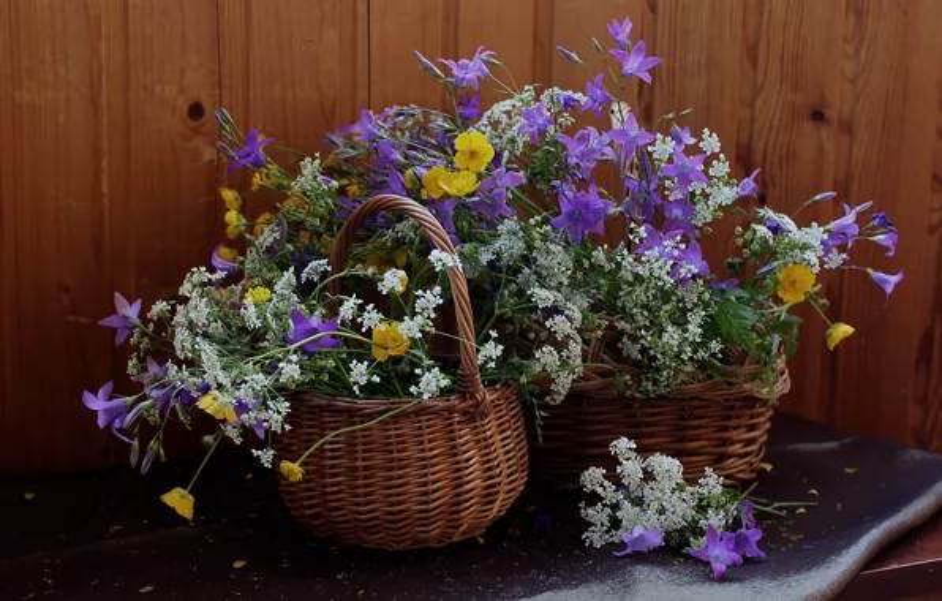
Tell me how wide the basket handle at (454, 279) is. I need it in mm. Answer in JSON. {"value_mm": 104}
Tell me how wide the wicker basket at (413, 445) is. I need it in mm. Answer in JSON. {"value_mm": 194}
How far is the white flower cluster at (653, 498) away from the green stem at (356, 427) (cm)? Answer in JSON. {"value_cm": 27.5}
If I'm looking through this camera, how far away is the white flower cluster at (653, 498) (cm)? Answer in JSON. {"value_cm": 136.7}
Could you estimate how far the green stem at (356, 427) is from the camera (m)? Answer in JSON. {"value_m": 1.269}
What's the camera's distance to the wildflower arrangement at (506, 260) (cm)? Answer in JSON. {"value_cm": 137.6}
